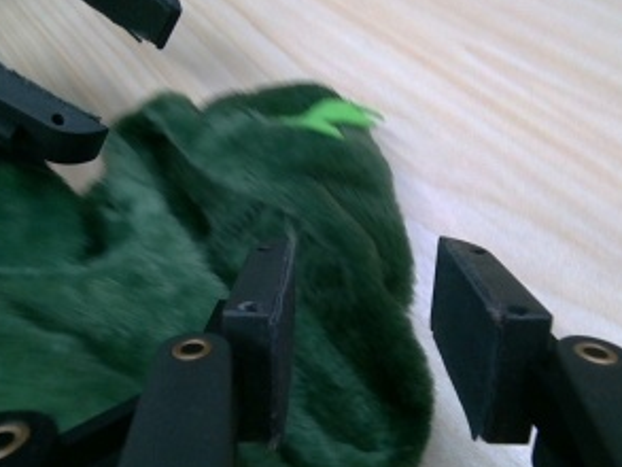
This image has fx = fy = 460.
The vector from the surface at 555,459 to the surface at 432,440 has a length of 7.2 centimeters.
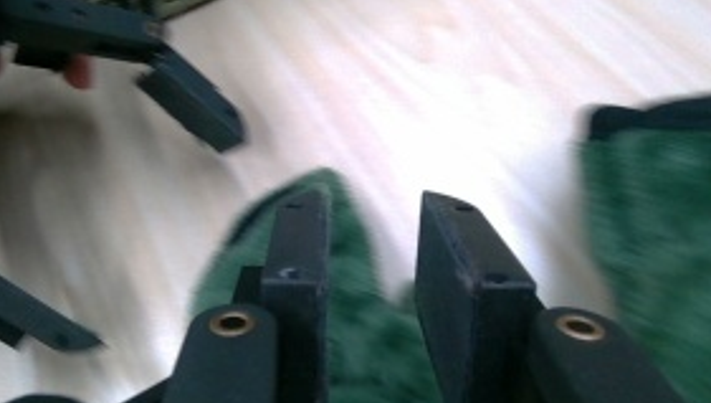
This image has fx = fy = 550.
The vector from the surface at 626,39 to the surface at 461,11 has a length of 6.7 centimeters.
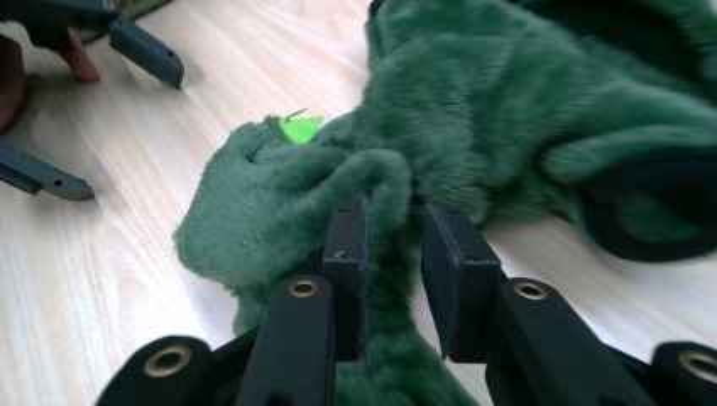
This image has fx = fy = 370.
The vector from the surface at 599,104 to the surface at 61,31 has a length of 27.2 centimeters.
